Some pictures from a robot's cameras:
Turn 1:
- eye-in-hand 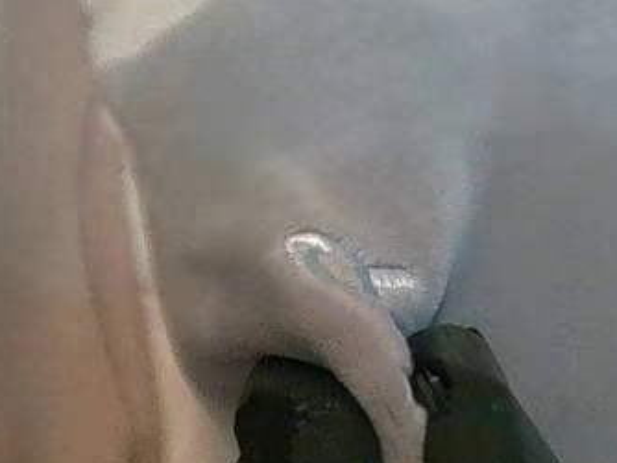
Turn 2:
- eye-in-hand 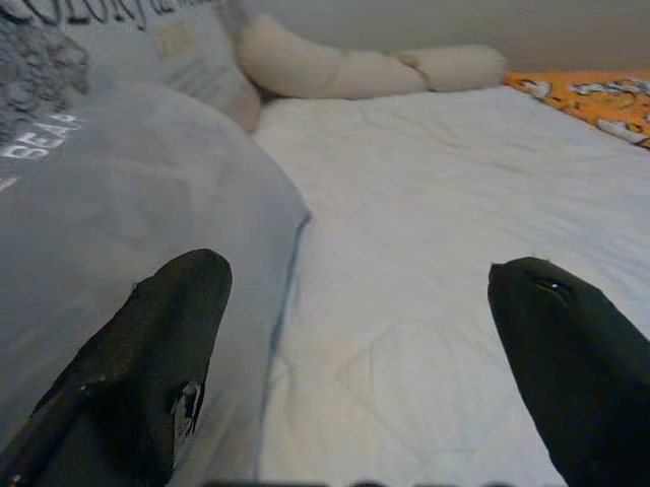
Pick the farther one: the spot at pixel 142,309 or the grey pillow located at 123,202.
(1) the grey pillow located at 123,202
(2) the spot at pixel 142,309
(1) the grey pillow located at 123,202
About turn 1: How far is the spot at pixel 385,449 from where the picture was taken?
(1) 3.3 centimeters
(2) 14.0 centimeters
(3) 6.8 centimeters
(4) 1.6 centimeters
(3) 6.8 centimeters
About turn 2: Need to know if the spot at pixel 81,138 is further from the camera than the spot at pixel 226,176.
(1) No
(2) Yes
(1) No
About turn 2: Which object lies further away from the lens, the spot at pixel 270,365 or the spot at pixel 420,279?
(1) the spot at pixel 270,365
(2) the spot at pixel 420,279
(2) the spot at pixel 420,279
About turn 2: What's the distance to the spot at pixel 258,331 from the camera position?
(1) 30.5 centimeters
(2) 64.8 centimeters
(1) 30.5 centimeters
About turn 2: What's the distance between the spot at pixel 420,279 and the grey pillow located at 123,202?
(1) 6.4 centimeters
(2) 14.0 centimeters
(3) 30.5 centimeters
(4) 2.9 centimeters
(3) 30.5 centimeters
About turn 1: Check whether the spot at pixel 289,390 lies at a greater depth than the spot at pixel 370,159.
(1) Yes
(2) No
(2) No
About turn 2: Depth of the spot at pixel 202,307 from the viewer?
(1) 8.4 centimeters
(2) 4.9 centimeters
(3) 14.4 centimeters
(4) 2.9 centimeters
(1) 8.4 centimeters
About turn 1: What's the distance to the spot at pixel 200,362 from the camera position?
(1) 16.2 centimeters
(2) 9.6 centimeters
(2) 9.6 centimeters
